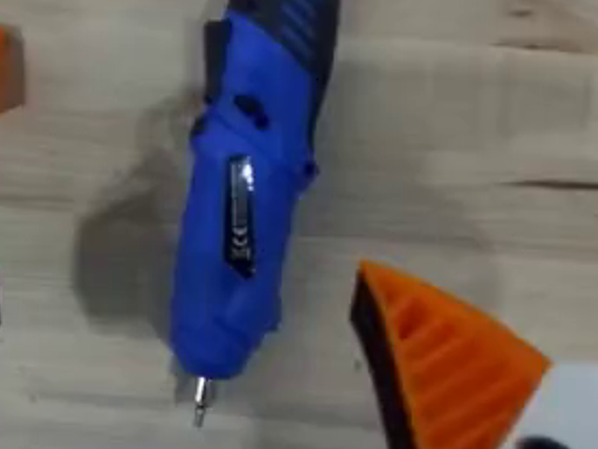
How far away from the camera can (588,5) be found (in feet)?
1.259

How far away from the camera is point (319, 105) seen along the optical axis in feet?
1.128

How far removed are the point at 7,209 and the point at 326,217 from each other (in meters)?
0.149

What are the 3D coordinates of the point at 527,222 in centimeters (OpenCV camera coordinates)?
(10.3, -0.1, 39.0)

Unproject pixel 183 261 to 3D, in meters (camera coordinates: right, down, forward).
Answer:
(-0.049, 0.016, 0.333)

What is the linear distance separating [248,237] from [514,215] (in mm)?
134

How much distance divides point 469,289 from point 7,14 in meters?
0.249

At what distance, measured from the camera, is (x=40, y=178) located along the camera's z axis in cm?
35.5

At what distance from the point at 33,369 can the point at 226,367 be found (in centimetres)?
9.8

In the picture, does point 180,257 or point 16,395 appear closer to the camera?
point 180,257

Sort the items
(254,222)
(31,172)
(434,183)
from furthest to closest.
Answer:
(434,183) → (31,172) → (254,222)

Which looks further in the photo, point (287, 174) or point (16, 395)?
point (16, 395)

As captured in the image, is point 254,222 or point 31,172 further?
point 31,172

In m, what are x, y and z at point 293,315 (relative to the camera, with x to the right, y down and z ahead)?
(-0.003, 0.043, 0.379)

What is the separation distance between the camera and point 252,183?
32.6 cm

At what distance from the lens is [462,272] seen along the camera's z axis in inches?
15.30

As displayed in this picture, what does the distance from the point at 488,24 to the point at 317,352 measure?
0.551ft

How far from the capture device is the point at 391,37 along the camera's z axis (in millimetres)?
372

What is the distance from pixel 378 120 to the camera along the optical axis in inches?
14.77

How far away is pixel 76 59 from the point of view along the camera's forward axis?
1.156 feet

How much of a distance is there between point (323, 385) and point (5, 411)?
0.504 ft

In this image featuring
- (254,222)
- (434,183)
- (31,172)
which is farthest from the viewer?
(434,183)

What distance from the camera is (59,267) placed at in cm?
36.1
